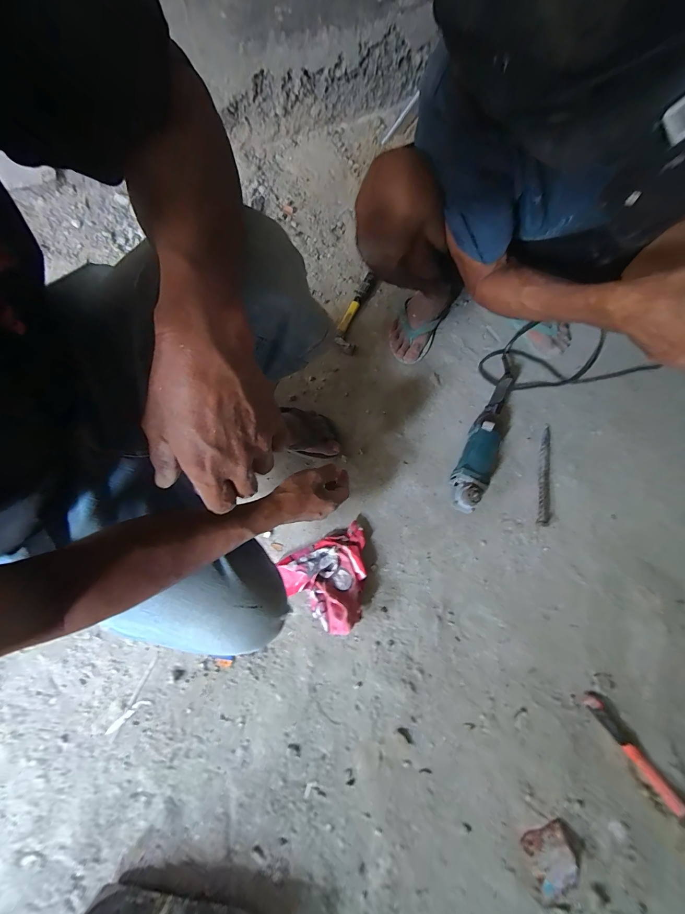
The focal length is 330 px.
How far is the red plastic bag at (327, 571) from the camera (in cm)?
63.8
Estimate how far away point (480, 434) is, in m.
0.655
